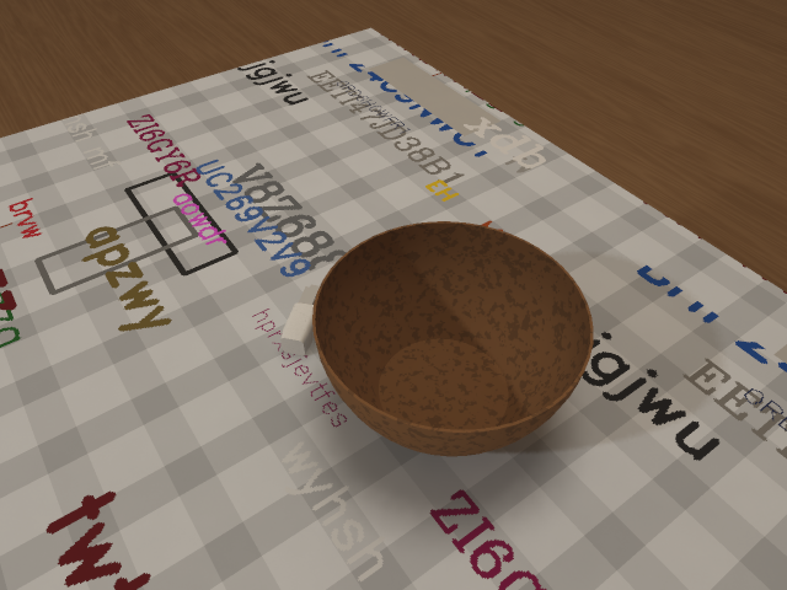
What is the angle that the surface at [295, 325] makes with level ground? approximately 2 degrees
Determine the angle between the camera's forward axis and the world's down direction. approximately 43 degrees
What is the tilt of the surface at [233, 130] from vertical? approximately 90 degrees
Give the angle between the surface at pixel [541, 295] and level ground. approximately 72 degrees
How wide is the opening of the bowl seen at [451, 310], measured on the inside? approximately 11 centimetres
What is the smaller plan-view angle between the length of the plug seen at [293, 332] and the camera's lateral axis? approximately 77 degrees
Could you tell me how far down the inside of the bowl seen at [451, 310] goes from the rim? approximately 6 centimetres
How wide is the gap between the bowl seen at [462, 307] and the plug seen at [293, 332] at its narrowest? approximately 3 centimetres
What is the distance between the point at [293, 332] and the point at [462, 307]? approximately 9 centimetres
